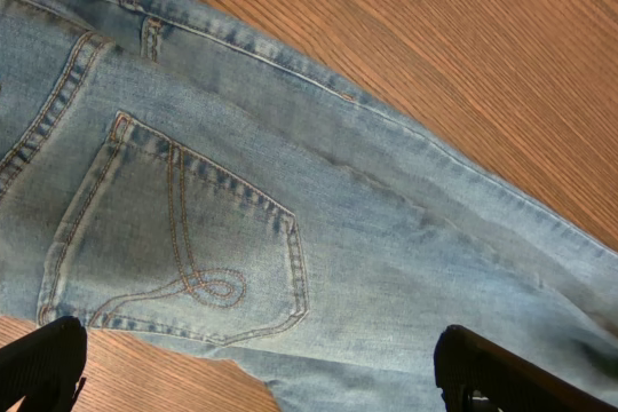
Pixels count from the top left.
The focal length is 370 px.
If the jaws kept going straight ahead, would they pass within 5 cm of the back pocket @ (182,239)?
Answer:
No
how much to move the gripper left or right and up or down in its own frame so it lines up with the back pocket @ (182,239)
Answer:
Left 0.057 m / down 0.065 m.
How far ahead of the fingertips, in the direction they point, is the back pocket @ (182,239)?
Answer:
Approximately 0.157 m.
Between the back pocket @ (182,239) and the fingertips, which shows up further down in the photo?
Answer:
The fingertips.
